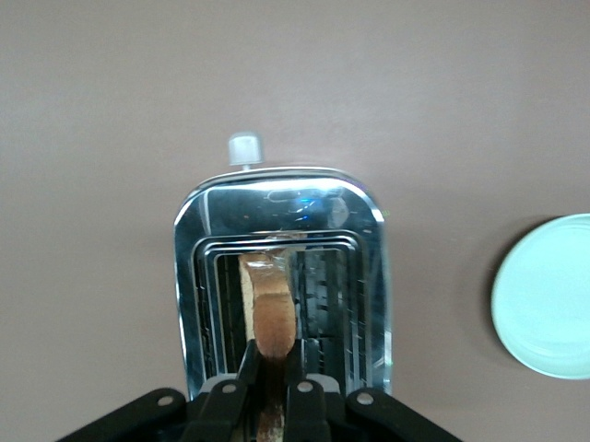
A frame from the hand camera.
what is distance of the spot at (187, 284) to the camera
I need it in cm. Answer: I'd say 24.7 centimetres.
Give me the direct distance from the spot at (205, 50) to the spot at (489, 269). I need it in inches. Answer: Around 16.5 inches.
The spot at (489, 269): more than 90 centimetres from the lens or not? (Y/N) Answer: N
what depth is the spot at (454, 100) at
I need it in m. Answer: The spot at (454, 100) sits about 0.398 metres away.
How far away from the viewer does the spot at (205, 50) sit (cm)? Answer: The spot at (205, 50) sits about 39.9 centimetres away.
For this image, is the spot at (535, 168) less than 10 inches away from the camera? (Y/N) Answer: N
